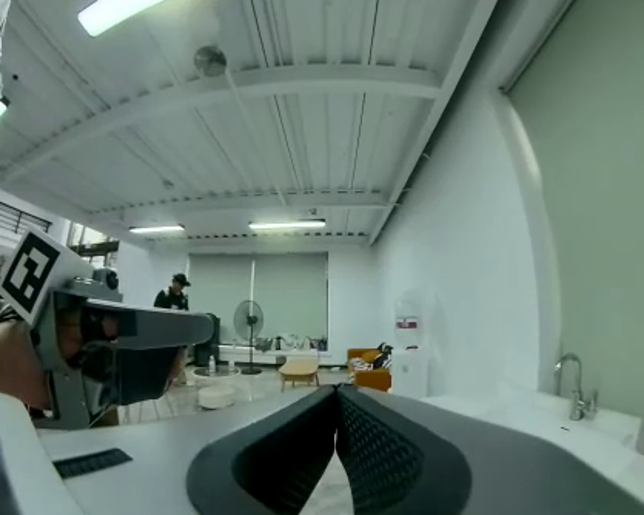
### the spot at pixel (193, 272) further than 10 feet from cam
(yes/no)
Yes

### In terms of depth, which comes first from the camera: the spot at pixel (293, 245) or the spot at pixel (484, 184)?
The spot at pixel (484, 184)

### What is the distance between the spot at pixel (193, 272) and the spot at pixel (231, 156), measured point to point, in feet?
Roughly 10.5 feet

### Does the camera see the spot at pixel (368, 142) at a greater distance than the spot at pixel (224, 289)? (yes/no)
No

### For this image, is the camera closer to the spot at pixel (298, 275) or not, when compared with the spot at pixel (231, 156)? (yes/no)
No

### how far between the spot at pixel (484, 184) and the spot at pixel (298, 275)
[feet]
Roughly 13.0 feet

